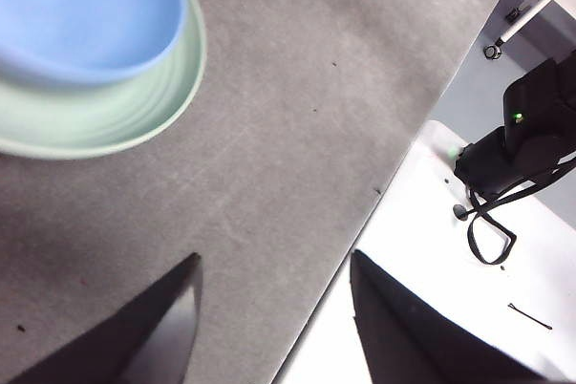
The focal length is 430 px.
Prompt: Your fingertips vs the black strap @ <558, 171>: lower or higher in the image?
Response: In the image, the fingertips appear lower than the black strap @ <558, 171>.

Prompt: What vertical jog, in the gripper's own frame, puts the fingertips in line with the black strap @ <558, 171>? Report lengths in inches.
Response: The gripper should go 3.1 in down.

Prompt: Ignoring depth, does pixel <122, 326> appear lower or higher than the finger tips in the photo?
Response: In the photo, pixel <122, 326> appears lower than the finger tips.

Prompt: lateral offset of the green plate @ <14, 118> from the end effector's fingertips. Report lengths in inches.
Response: 6.5 in left, approximately.

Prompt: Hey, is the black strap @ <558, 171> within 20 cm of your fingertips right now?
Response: no

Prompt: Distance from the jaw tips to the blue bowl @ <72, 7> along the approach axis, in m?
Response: It's 0.225 m.

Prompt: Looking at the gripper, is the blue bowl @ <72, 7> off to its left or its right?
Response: The answer is left.

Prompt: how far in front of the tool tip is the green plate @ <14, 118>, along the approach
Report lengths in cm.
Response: 16.0 cm or so.

